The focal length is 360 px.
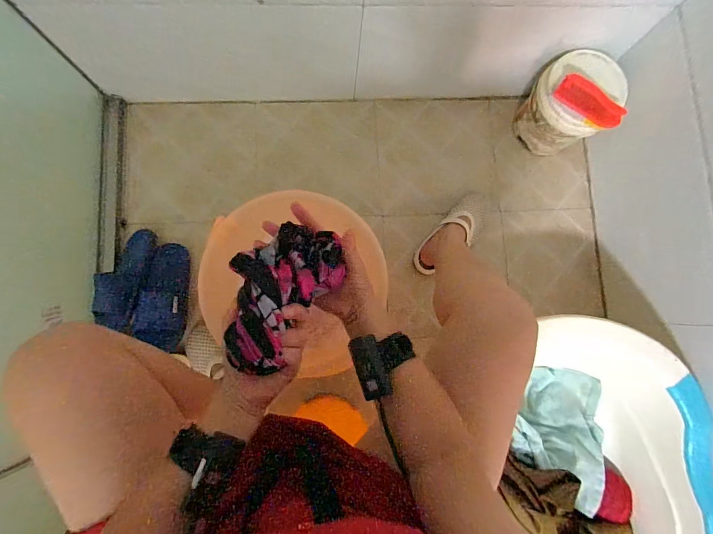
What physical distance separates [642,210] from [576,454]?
1.797 ft

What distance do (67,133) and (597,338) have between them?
1.170 metres

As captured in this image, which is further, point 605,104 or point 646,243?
point 646,243

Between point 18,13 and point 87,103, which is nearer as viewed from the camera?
point 18,13

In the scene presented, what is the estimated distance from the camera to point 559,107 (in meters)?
0.757

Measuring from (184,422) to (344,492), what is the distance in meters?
0.244

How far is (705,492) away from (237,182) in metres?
1.114

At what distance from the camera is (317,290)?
42.2 cm

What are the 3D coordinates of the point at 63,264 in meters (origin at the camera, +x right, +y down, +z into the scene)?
(-0.607, -0.006, 0.755)

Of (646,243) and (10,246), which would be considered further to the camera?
(646,243)

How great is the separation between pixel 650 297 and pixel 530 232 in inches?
11.01

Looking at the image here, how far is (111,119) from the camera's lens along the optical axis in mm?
853

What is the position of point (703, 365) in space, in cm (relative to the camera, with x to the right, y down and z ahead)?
(64.6, 18.3, 67.7)

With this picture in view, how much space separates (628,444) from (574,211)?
0.540 meters

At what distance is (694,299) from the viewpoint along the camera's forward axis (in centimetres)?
67.6

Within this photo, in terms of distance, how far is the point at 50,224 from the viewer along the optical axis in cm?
72.7

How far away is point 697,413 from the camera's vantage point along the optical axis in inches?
25.54

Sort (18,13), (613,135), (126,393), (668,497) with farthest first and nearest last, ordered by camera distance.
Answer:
1. (613,135)
2. (668,497)
3. (18,13)
4. (126,393)

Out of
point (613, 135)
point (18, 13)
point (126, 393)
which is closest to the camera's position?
point (126, 393)

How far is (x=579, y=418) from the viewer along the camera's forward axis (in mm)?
827

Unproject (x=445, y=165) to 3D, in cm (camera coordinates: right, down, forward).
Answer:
(22.8, -25.8, 92.7)

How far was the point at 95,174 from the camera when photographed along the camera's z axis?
80.4cm

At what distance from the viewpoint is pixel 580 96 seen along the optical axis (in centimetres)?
71.8
